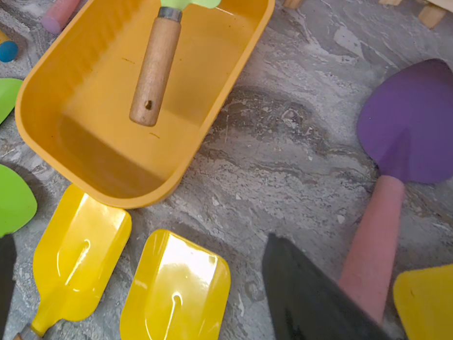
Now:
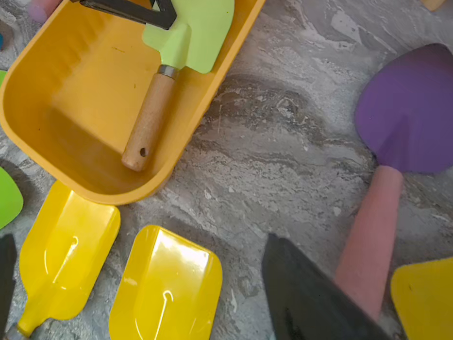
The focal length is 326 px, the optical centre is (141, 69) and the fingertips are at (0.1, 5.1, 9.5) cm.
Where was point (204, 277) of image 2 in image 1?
[212, 281]
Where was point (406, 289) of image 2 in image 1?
[408, 295]
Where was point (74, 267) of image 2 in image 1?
[86, 270]
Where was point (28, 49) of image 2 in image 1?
[45, 58]
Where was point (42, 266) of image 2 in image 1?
[54, 268]
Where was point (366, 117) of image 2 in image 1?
[368, 128]
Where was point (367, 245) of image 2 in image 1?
[369, 251]
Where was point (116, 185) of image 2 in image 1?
[127, 191]
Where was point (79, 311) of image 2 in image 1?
[90, 313]
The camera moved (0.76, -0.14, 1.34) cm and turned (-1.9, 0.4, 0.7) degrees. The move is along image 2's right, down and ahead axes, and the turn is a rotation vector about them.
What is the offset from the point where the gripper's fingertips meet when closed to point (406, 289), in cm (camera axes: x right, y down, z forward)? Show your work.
Match in image 1: (408, 295)
Lens distortion: small, but non-square pixels can throw off triangulation
Depth ≈ 20.8 cm
Right of the camera ≈ 17.0 cm
Down from the camera ≈ 13.1 cm
From the fingertips = (right, down, depth) - fingertips = (17.0, 13.1, 20.8) - (0.1, 5.1, 9.5) = (16.9, 8.0, 11.3) cm
Between the fingers? no
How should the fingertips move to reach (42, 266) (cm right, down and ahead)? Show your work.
Match in image 1: (54, 268)
Lens distortion: small, but non-square pixels can throw off triangulation
Depth ≈ 26.3 cm
Right of the camera ≈ -8.0 cm
Down from the camera ≈ 14.8 cm
From the fingertips = (right, down, depth) - fingertips = (-8.0, 14.8, 26.3) - (0.1, 5.1, 9.5) = (-8.1, 9.7, 16.8) cm
Between the fingers? no
